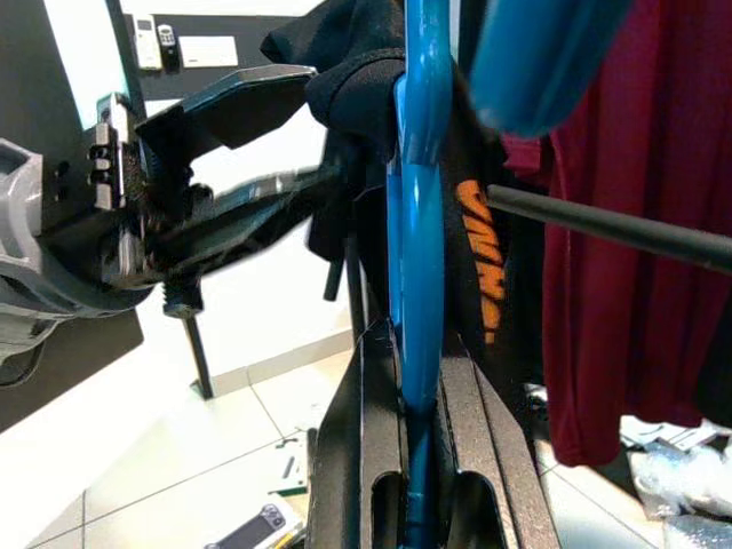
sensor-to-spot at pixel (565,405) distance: 53.7 centimeters.
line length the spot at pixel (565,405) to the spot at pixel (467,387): 52.7 centimeters.
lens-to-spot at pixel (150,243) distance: 16.9 centimeters.
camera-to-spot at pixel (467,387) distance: 7.8 centimeters.
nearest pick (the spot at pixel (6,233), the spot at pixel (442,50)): The spot at pixel (442,50).
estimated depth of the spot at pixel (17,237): 17.3 centimeters.
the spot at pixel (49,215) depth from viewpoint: 17.2 centimeters.
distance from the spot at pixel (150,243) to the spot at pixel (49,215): 4.1 centimeters.
